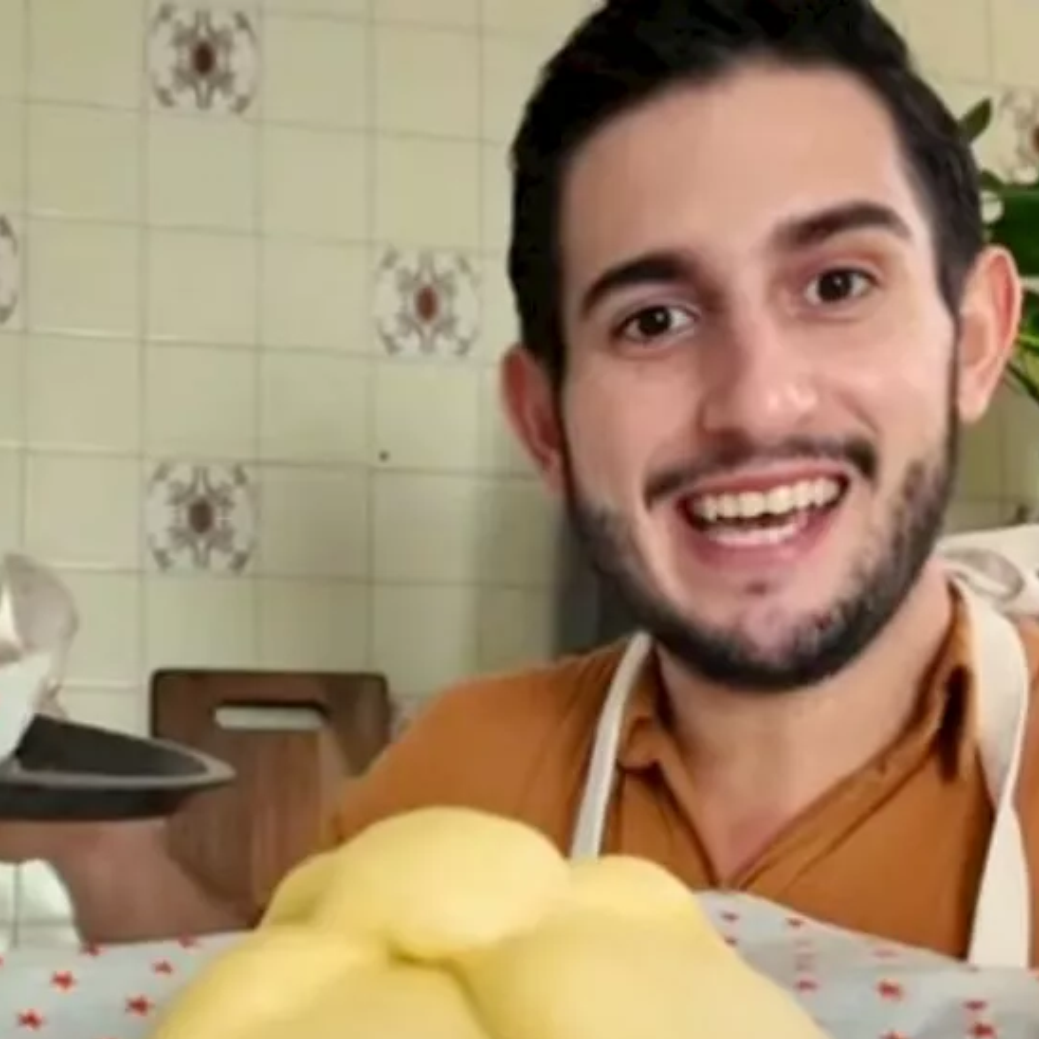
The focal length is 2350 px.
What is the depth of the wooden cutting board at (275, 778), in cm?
197.1
